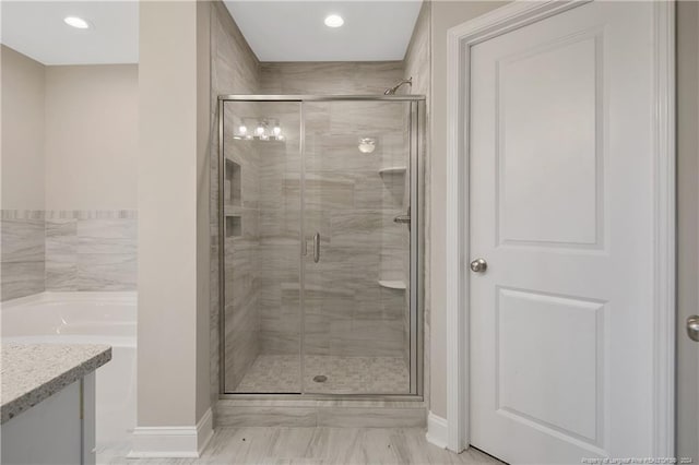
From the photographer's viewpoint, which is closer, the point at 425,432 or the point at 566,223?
the point at 566,223

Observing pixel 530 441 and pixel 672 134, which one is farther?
pixel 530 441

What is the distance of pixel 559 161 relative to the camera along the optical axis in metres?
1.57

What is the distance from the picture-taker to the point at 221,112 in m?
2.16

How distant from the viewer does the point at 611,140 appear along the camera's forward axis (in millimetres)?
1421

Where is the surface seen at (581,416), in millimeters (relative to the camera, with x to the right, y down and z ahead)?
(931, 738, 1540)

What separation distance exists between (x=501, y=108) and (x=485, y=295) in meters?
0.86

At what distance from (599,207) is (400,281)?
3.65 feet

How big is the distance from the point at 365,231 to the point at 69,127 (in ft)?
8.10

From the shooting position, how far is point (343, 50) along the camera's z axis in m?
2.88

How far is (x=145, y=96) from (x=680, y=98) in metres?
2.14

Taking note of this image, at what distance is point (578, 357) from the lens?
1.53 m

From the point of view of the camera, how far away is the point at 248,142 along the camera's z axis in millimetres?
2266

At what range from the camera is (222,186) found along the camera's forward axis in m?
2.16

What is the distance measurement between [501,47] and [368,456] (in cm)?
201

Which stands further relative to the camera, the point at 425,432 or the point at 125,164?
the point at 125,164

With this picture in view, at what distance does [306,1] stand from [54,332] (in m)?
2.84

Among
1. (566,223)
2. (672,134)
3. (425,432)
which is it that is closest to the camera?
(672,134)

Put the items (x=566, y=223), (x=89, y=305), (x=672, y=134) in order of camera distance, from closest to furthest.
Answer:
(x=672, y=134), (x=566, y=223), (x=89, y=305)

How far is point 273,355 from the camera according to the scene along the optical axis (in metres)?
2.39

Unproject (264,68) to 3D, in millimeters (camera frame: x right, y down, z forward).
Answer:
(-704, -1366, 3191)

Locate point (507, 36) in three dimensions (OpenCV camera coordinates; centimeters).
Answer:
(71, -88, 172)

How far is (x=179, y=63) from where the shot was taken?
6.05 feet
